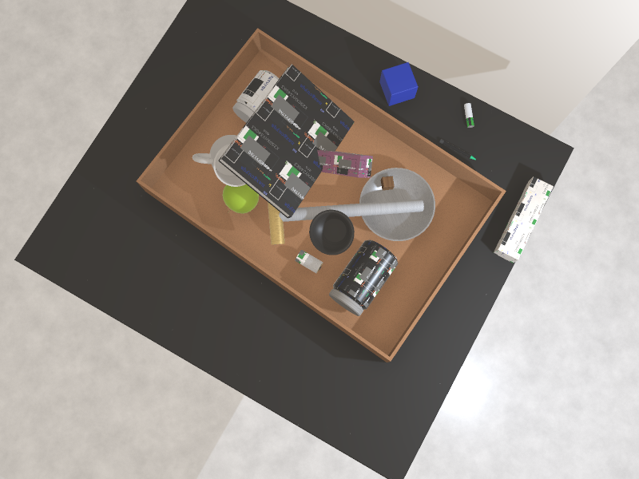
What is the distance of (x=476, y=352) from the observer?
6.415 ft

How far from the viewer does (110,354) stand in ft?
6.424

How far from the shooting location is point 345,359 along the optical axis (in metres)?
1.340

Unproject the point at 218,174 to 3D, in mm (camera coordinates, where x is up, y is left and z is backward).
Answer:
(125, 193, -1311)

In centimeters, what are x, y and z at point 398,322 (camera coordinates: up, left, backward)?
(-16.3, -15.5, -135.1)

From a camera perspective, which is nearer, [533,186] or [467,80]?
[533,186]

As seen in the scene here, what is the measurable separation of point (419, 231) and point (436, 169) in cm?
14.6

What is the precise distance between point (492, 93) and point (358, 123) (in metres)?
0.694

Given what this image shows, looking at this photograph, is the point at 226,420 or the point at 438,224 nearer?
the point at 438,224

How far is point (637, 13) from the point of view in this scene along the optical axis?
4.529 ft

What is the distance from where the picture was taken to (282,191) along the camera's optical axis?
1.280 metres

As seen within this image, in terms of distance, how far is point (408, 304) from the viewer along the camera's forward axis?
4.456 ft

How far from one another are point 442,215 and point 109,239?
2.233 ft

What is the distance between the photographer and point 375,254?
1.299m

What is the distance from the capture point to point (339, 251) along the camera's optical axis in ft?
4.319

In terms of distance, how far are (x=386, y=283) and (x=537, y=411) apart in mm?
831

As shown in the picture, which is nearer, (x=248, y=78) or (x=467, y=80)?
(x=248, y=78)
